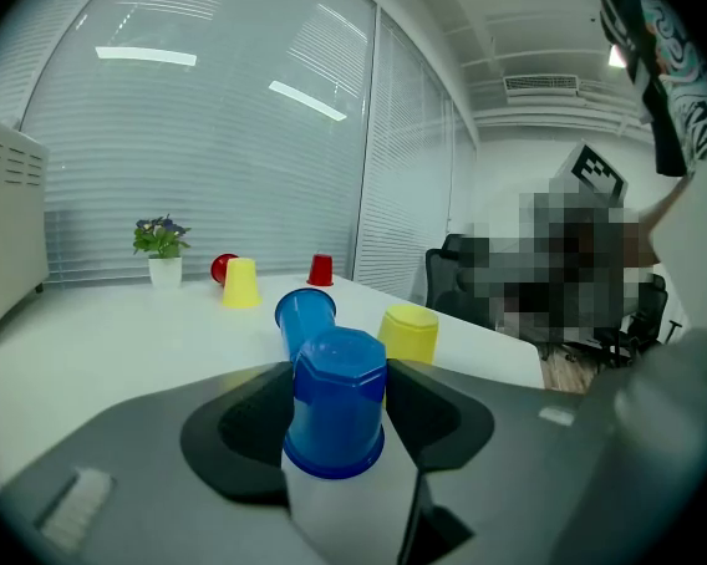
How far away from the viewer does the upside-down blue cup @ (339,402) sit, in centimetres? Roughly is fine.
Maybe 8 centimetres.
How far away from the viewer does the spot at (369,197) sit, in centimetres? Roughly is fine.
Maybe 74 centimetres.
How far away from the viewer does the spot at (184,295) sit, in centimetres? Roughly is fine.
Maybe 28 centimetres.
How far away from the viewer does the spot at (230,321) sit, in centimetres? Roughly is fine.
Maybe 24 centimetres.
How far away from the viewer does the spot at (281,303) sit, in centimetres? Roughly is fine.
Maybe 20 centimetres.
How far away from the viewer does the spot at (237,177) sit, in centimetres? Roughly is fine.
Maybe 39 centimetres.
